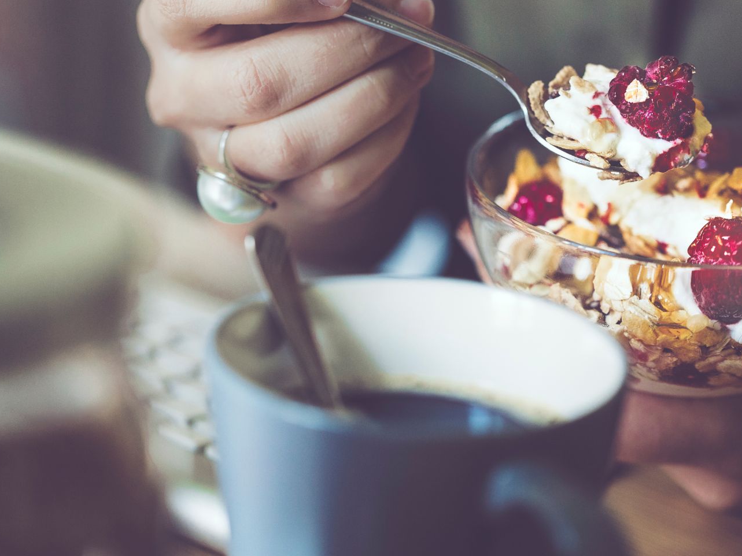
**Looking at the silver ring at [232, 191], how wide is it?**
1.6 centimeters.

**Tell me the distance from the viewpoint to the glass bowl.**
29.0 centimeters.

